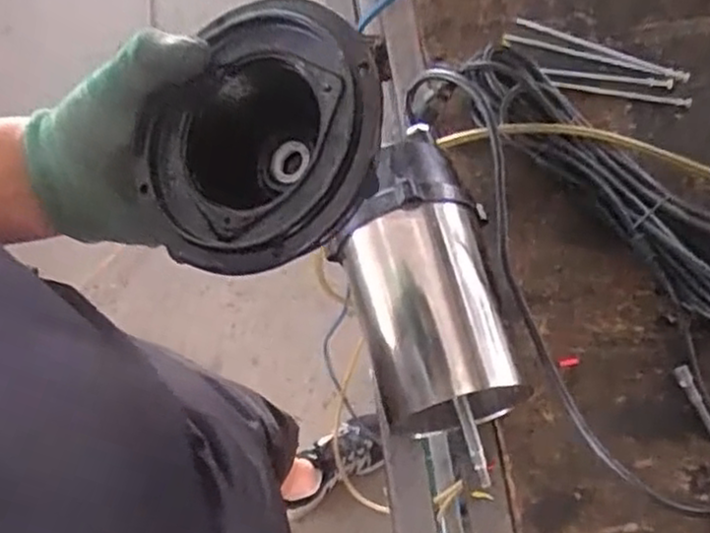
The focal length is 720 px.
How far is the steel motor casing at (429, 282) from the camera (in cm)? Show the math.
Edge pixels: (385, 146), (484, 421)
Real size ≈ 24.1 cm
Apparent size = sqrt((484 - 385)^2 + (421 - 146)^2) = 292 px
Distance = focal length * real size / apparent size = 720 * 24.1 / 292 = 59.4 cm
